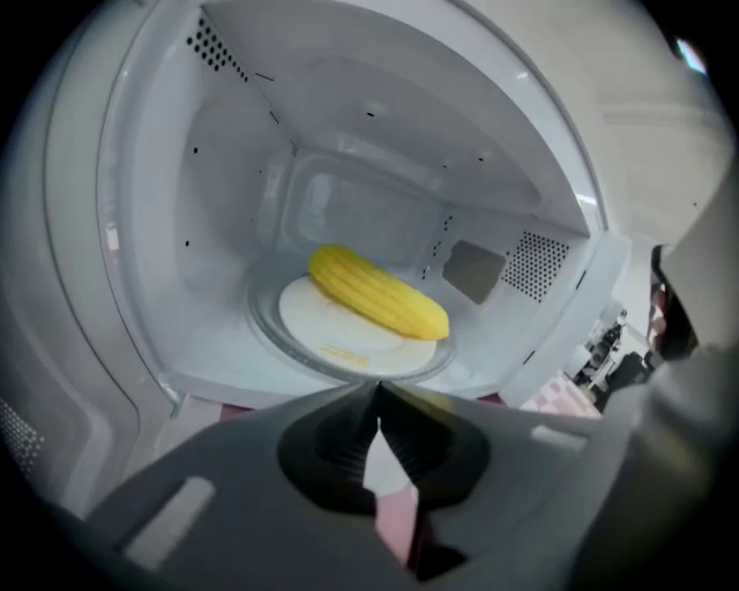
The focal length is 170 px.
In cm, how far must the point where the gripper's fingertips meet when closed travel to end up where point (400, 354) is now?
2.7

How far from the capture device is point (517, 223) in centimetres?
16.4

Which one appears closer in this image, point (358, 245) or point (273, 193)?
point (273, 193)

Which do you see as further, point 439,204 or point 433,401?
point 439,204

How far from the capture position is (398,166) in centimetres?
24.0

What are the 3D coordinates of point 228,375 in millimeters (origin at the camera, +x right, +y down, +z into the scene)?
(-83, 46, 78)

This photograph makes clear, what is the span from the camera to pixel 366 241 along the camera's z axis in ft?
1.04

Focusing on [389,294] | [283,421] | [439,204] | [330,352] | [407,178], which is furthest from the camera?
[439,204]

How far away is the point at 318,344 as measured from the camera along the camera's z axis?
0.11 m

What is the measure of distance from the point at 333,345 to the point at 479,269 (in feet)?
0.69

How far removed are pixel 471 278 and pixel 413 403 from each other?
0.21 m

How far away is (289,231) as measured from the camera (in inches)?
10.63

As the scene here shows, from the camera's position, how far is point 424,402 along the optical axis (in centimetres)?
7.0

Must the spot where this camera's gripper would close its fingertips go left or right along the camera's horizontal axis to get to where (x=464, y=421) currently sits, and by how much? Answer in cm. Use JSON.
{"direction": "right", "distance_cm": 2.6}

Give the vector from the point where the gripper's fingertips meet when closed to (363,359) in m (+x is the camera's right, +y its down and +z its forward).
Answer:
(-0.014, -0.009, 0.007)

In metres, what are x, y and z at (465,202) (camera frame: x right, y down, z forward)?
(0.155, -0.154, 0.248)

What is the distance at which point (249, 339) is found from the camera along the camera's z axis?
102 millimetres

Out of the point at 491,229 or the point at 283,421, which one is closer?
the point at 283,421

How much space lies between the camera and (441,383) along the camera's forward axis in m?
0.13

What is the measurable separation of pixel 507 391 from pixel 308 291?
0.25 metres

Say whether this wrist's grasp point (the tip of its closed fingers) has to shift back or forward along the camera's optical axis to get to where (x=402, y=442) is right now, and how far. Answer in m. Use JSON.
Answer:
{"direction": "back", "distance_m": 0.033}

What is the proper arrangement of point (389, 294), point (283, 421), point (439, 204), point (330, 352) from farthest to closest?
point (439, 204) > point (389, 294) > point (330, 352) > point (283, 421)

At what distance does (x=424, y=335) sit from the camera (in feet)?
0.49

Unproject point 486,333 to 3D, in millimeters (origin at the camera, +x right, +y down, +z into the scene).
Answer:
(135, 44, 181)

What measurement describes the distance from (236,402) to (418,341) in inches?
5.72

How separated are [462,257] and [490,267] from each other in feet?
0.18

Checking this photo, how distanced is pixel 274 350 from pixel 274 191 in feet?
0.78
